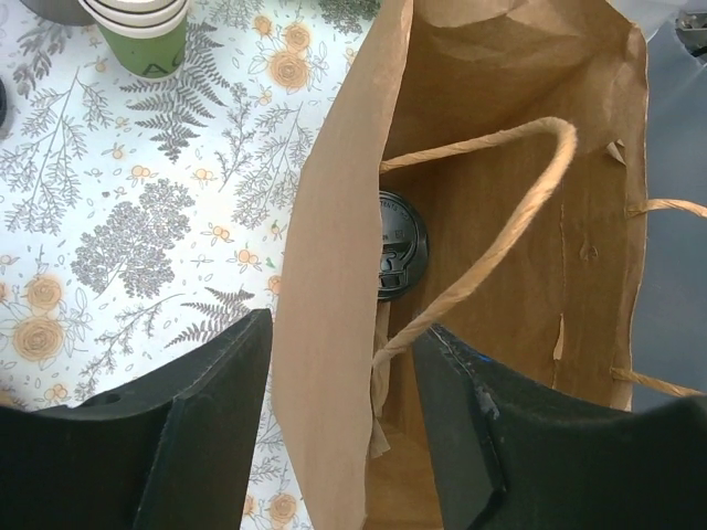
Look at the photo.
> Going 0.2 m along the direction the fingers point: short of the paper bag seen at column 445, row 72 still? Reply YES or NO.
NO
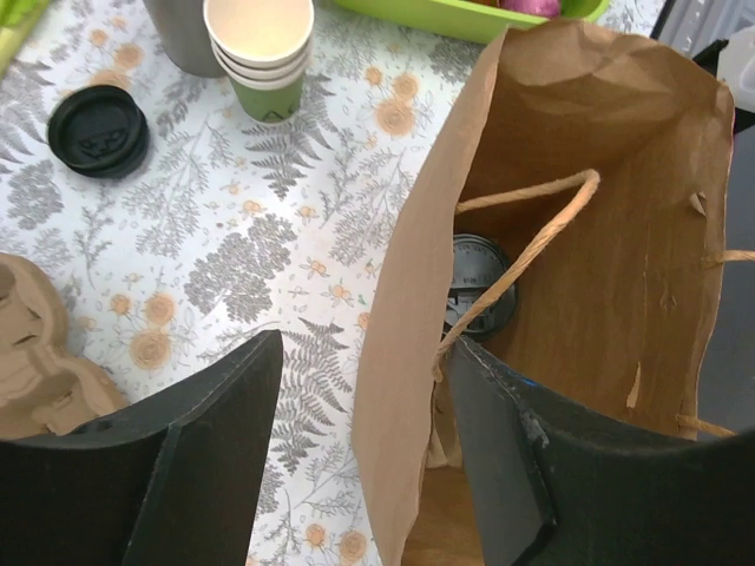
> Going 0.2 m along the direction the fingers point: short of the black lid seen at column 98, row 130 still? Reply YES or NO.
YES
